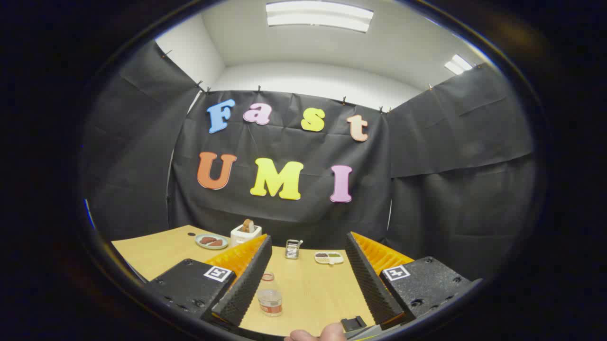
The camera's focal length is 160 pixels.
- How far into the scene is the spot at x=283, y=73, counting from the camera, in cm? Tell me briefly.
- Somewhere near 146.6 cm.
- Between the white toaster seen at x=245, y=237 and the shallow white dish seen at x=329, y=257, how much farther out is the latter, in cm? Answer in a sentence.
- The shallow white dish seen at x=329, y=257 sits 10.1 cm further back.
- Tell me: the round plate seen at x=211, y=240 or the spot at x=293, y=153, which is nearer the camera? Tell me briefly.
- Going with the round plate seen at x=211, y=240.
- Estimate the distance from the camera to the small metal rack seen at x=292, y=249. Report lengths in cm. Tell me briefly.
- Maybe 72.6 cm.
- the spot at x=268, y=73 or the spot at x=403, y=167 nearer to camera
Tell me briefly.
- The spot at x=403, y=167, it seems.
